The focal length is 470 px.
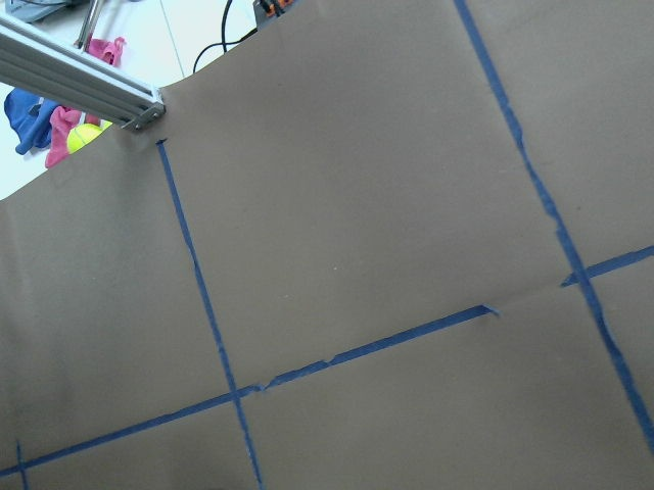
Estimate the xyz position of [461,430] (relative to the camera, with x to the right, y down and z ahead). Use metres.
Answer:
(0.130, 0.183, 0.461)

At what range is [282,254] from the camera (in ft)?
1.799

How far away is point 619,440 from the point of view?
0.409m

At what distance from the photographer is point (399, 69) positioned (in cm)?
50.4

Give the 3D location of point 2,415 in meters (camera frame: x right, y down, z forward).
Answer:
(-0.502, 0.266, 0.724)

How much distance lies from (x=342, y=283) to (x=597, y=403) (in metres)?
0.263

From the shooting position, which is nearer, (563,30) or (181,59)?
(563,30)

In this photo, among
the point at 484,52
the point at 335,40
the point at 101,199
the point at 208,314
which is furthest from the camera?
the point at 101,199

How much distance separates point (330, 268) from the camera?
52.5cm

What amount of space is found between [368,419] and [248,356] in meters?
0.158

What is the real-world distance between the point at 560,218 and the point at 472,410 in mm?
201

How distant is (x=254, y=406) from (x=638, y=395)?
0.387 metres

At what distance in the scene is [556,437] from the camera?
0.428m

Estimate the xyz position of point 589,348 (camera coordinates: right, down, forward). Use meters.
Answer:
(0.233, 0.094, 0.422)

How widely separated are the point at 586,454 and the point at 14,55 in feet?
2.121

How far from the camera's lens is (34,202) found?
0.719m

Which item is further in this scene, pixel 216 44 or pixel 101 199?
pixel 216 44

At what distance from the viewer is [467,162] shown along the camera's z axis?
1.550 feet

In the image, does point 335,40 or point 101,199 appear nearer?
point 335,40

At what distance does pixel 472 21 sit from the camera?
47.7 cm

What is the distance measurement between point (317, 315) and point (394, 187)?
16.6 cm

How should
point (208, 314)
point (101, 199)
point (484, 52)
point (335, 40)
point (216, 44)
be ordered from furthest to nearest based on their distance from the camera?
point (216, 44) → point (101, 199) → point (208, 314) → point (335, 40) → point (484, 52)

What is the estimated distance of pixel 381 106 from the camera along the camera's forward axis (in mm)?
510
